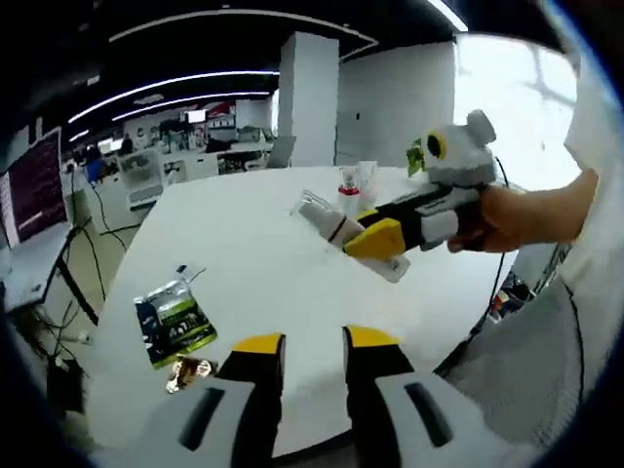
From the surface at <250, 221> to the surface at <162, 203> it is 46.3 cm.
Comparing how far the surface at <162, 203> and the surface at <332, 150> are from the camera, the farther is the surface at <332, 150>.
The estimated distance from the surface at <332, 150> to the surface at <320, 350> is 330.2 cm.
The camera is separated from the surface at <250, 221> by 54.9 cm.
The segment joining the surface at <342, 202> and the surface at <344, 64> has a length of 435.3 cm.
Looking through the camera, the surface at <286, 274> is about 37.4 cm away.
From where the picture was taken, the surface at <320, 350> is about 24.2 cm away.
The surface at <342, 202> sits 43.4 cm from the camera.
